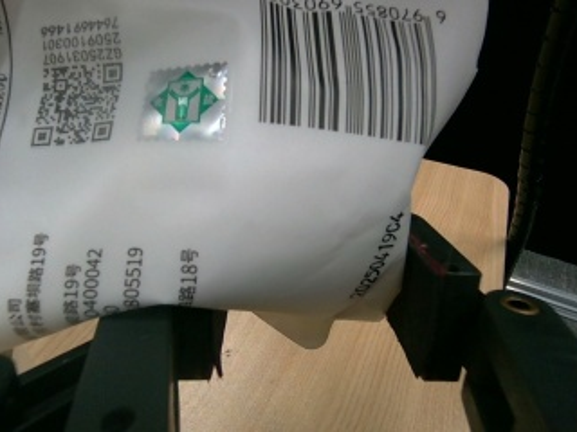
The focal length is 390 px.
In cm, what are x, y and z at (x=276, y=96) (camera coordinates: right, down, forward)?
(-0.2, -1.9, 6.3)

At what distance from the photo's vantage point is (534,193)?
24.6cm

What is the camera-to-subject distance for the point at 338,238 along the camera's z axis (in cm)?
6.6

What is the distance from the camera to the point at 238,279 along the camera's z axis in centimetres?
6.3

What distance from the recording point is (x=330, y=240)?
65 mm

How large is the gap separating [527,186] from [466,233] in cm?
5.7

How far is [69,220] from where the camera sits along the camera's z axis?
0.196 feet

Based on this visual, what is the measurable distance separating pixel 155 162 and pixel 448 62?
51 mm

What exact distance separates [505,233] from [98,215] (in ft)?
0.974

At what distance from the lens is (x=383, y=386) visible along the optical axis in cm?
19.0

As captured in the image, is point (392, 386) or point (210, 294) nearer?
point (210, 294)

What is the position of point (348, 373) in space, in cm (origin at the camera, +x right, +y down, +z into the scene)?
(2.9, 7.8, 19.4)

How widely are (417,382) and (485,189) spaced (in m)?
0.204

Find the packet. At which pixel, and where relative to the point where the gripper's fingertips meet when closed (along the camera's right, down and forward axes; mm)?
(199, 180), offset (-17, -13, -53)

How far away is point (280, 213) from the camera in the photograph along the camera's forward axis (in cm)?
6.2

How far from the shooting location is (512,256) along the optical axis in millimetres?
278

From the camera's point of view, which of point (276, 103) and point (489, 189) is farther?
point (489, 189)

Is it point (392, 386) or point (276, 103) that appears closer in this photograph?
point (276, 103)
